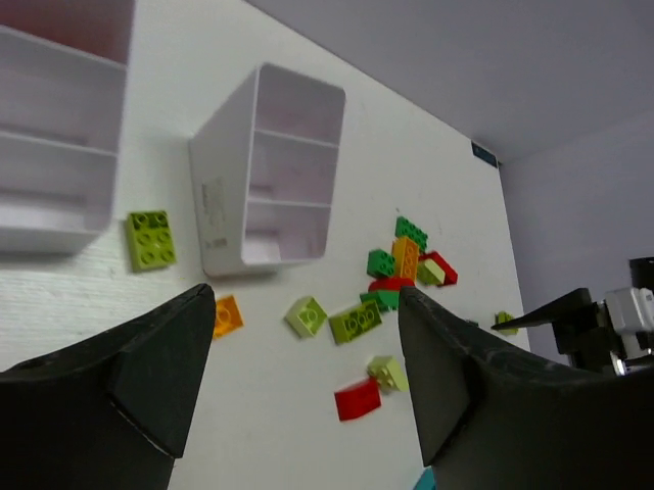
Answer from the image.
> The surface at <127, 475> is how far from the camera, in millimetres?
Around 84 millimetres
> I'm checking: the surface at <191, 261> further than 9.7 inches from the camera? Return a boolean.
True
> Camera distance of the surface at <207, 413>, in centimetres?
Around 35.0 centimetres
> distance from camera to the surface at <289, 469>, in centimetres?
Around 39.1 centimetres
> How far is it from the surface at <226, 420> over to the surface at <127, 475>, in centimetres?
Around 29.8 centimetres
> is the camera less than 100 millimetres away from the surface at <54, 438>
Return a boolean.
True
